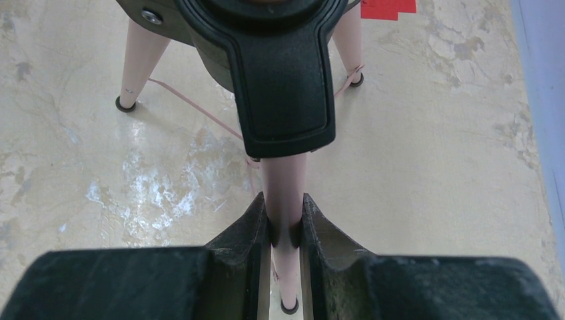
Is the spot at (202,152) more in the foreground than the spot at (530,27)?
yes

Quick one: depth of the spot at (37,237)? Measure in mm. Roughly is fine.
approximately 307 millimetres

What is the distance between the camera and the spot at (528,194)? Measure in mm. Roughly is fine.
approximately 378 millimetres

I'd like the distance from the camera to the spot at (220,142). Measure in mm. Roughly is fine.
approximately 340 millimetres

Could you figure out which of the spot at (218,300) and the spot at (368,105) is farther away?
the spot at (368,105)

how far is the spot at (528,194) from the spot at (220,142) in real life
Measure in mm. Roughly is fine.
approximately 404 millimetres

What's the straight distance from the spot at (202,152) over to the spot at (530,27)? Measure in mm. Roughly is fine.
approximately 487 millimetres

